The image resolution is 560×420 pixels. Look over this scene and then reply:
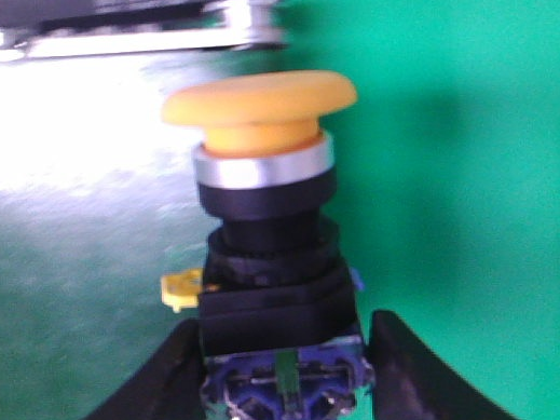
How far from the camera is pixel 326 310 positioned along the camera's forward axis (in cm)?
10.3

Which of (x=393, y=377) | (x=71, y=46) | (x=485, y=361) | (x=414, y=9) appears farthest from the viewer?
(x=485, y=361)

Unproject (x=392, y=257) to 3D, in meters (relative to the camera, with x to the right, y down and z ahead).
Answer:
(0.054, 0.023, 0.254)

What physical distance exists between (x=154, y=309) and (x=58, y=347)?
1.39 inches

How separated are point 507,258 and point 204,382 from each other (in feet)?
0.638

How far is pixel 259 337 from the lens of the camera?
103 millimetres

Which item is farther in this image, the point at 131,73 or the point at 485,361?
the point at 485,361

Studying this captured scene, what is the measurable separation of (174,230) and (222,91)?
0.090m

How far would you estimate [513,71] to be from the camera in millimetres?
246

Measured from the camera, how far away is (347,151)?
246 mm

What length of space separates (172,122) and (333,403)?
0.065 metres

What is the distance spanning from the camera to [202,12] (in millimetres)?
176

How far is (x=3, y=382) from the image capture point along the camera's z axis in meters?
0.185

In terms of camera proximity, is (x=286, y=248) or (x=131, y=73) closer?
(x=286, y=248)

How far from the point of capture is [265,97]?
9.4 centimetres

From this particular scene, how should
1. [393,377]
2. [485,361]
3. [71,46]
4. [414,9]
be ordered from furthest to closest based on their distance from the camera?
1. [485,361]
2. [414,9]
3. [71,46]
4. [393,377]

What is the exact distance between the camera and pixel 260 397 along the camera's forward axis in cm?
10.8

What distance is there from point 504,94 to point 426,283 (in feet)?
0.312

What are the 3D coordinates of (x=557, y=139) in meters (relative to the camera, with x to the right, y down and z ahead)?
(0.130, -0.033, 0.250)

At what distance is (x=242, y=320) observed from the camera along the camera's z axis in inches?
4.04

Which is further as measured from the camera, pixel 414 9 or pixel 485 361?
pixel 485 361

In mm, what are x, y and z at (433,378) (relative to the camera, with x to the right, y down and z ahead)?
(24, 27, 85)

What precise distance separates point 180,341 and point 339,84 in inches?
2.28
